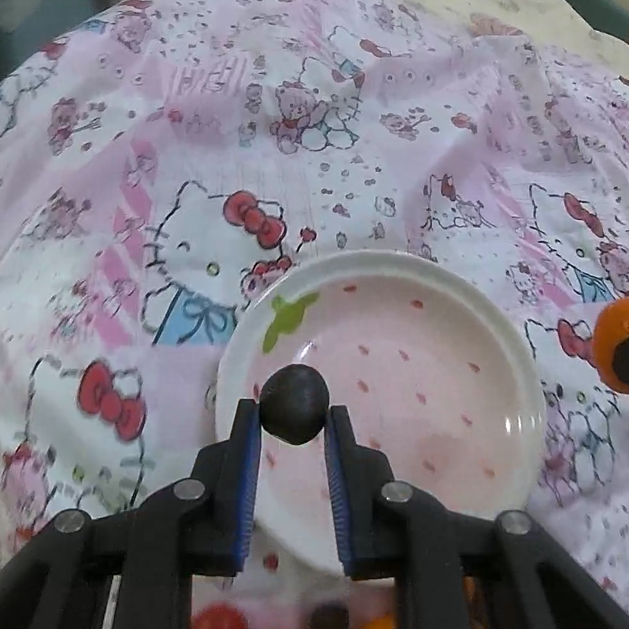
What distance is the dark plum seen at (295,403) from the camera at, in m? 0.117 m.
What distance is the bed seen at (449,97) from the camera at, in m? 0.354 m.
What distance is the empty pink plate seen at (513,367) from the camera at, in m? 0.230 m.
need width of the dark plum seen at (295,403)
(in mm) 22 mm.
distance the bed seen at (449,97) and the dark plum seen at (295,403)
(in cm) 39.0 cm.
